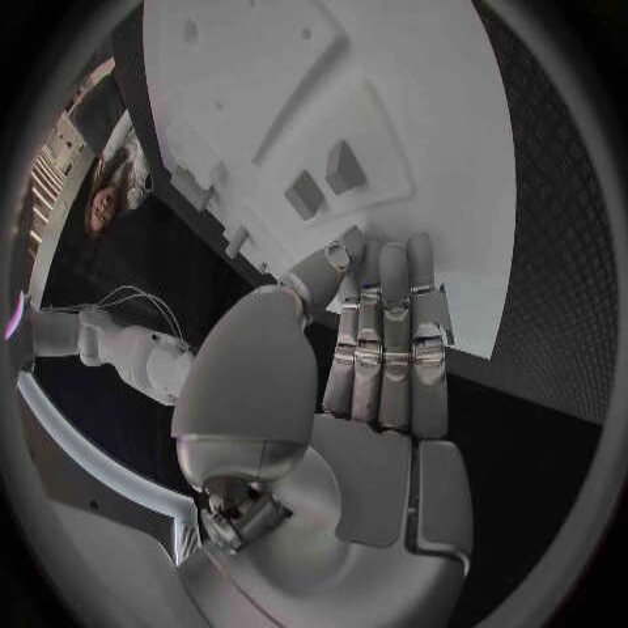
Operator: What's the depth of the spot at pixel 369,295 in this frame?
Robot: 10.0 cm
Operator: depth from camera for the spot at pixel 365,318
Robot: 9.6 cm
Operator: What's the as-the-crow-flies distance from the spot at pixel 466,321 to the spot at pixel 342,174?
Robot: 14.4 cm
Operator: How far back from the lens is the spot at pixel 342,174?
Robot: 7.0 cm
Operator: Which one's nearer, the spot at pixel 466,321 or the spot at pixel 373,138?
Robot: the spot at pixel 373,138
Operator: Which object, the spot at pixel 200,195 or the spot at pixel 376,411, has more distance to the camera?
Robot: the spot at pixel 200,195
Operator: The spot at pixel 373,138 is how far from the spot at pixel 376,411?
Robot: 10.3 cm
